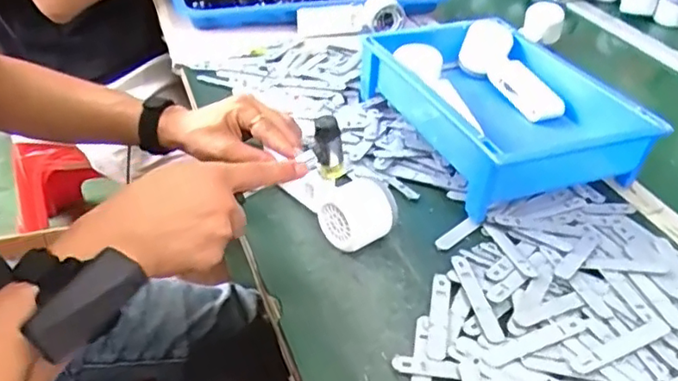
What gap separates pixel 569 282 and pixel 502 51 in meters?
0.368

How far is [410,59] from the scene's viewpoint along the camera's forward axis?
0.730 m

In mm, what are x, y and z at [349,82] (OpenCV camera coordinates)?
(15, -148, 821)

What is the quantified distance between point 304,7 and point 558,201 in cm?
55.9

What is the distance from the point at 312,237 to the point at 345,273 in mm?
54

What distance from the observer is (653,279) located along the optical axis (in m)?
0.552

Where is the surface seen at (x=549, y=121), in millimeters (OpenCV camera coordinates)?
(253, -83, 731)

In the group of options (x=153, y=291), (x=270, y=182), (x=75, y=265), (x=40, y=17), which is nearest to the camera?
(x=75, y=265)

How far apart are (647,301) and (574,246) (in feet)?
0.266

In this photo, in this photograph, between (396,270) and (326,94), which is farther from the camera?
(326,94)

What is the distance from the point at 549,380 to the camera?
0.449 meters

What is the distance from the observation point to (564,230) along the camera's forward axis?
0.604m

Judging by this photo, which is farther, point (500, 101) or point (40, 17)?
point (40, 17)

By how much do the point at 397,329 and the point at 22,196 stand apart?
47.34 inches

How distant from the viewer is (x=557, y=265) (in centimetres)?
55.6

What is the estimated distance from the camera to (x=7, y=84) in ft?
2.080

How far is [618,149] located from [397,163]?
228mm

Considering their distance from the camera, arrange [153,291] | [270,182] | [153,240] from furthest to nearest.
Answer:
[153,291] → [270,182] → [153,240]

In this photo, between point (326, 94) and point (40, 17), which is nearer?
point (326, 94)

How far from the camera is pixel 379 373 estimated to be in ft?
1.485

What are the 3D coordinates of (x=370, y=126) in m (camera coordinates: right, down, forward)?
(0.039, -0.079, 0.739)

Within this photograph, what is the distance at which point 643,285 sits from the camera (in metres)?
0.543

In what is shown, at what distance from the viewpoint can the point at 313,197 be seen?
1.932 feet
